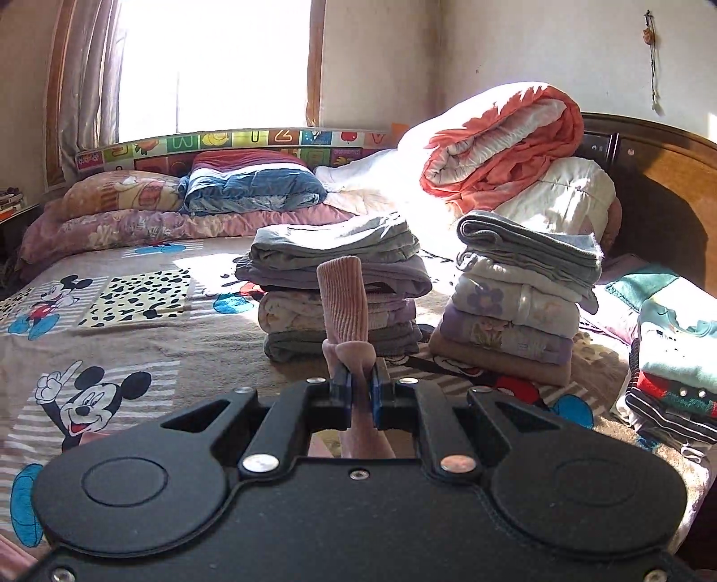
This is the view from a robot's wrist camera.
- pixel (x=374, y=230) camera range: 50.5 cm
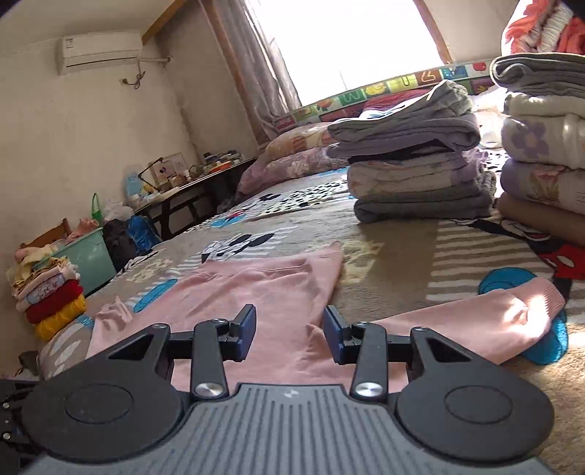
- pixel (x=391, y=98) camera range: 132.3 cm
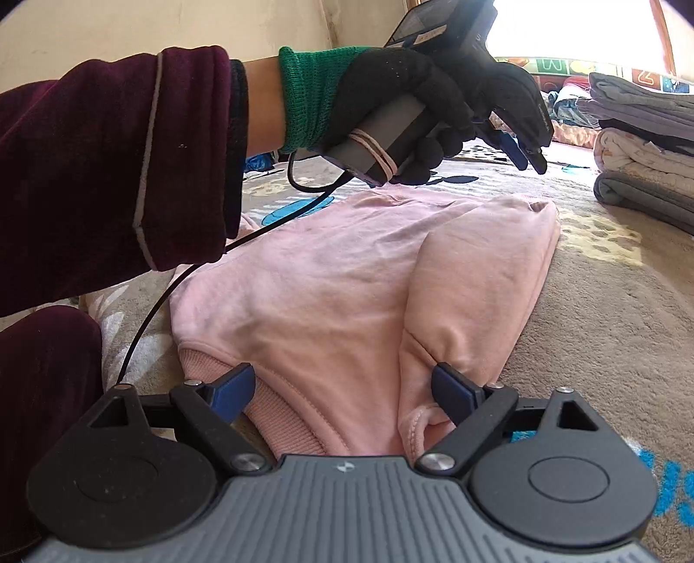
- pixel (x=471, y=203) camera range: 31.9 cm
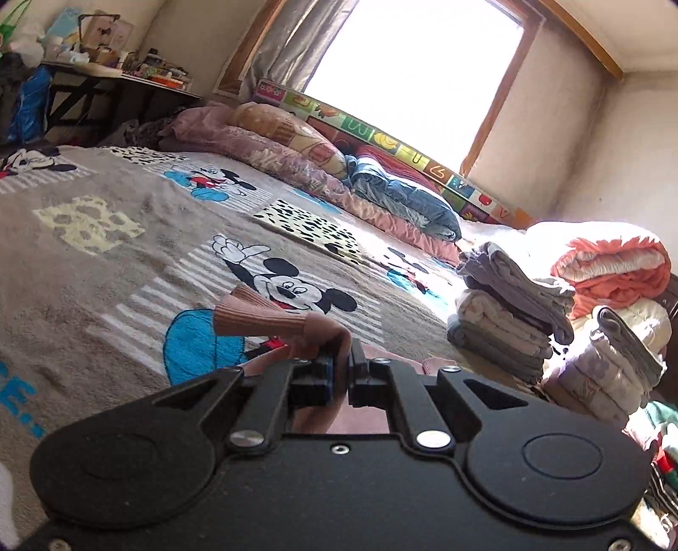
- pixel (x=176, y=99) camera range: 146.3 cm
